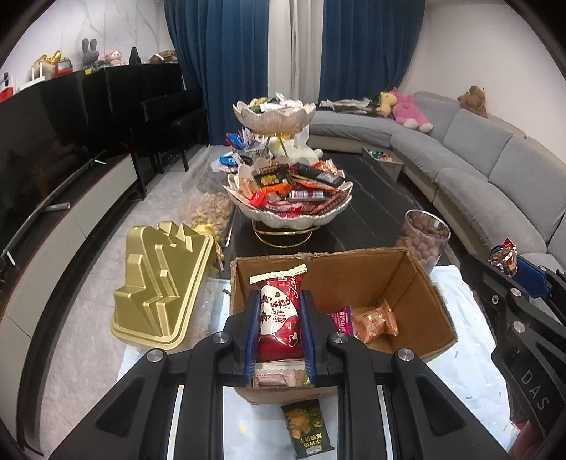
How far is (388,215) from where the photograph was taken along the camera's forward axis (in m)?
0.593

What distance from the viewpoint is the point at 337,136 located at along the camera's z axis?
166.8cm

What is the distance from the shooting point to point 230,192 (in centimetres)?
42.7

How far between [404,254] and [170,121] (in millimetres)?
1945

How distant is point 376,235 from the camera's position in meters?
0.524

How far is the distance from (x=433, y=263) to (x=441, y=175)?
3.296ft

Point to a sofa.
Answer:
[496,177]

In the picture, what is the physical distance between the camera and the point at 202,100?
2074 millimetres

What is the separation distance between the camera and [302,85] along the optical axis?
81.53 inches

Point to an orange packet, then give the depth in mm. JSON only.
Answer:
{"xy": [375, 320], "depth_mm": 288}

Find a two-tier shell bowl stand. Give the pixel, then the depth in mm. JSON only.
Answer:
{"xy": [282, 220], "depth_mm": 395}

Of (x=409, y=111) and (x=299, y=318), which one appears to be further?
(x=409, y=111)

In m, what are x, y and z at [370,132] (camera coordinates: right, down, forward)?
(0.725, -0.820, 1.604)

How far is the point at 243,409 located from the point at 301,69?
268.1cm

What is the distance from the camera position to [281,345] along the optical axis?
0.093 m

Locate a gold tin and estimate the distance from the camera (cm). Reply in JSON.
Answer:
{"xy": [161, 284], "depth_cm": 23.4}

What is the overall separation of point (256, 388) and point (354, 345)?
0.398 feet

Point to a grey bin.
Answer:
(384, 163)

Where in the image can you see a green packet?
(307, 434)

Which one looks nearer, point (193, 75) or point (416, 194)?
point (416, 194)

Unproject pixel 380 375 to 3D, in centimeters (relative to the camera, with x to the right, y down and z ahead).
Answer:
(3.4, 5.1, 5.9)

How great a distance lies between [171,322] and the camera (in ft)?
0.714

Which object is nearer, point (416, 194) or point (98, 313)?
point (98, 313)
